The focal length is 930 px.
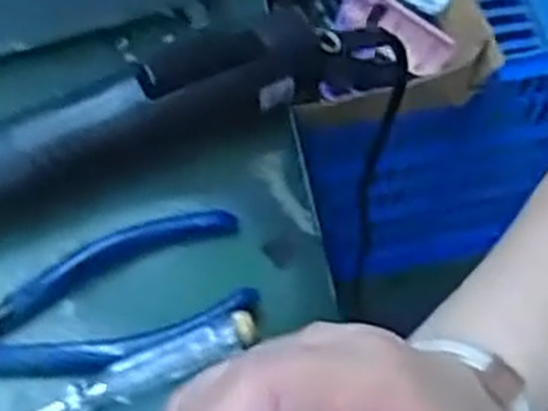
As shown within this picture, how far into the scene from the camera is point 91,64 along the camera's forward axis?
432 millimetres

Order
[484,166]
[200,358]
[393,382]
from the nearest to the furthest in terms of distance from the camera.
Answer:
[393,382] < [200,358] < [484,166]

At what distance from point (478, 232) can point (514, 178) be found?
0.157 m

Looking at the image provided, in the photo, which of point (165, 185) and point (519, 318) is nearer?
point (519, 318)

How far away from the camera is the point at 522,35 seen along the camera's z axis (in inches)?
34.29

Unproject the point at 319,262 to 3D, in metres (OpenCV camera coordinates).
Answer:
(0.019, 0.024, 0.390)

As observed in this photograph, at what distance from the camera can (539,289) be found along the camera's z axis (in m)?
0.370

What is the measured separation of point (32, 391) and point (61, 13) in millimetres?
164

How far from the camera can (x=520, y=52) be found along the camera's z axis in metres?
0.858

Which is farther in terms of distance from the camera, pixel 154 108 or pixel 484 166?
pixel 484 166

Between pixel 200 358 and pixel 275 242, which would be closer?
pixel 200 358

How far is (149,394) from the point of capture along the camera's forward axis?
0.352 metres

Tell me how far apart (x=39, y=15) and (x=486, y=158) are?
669mm

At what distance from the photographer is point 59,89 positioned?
42.9 centimetres

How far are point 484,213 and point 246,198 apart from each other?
767mm

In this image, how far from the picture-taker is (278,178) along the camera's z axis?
407 mm

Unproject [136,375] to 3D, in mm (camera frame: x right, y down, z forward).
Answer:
(-51, 64, 349)

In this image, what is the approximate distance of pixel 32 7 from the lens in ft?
1.322

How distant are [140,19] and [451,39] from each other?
0.411 m

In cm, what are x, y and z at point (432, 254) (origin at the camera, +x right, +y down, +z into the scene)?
(20.5, 6.3, 120.3)

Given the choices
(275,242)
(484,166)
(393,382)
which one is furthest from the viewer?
(484,166)

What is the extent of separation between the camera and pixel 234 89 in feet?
1.274

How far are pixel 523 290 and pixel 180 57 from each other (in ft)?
0.548
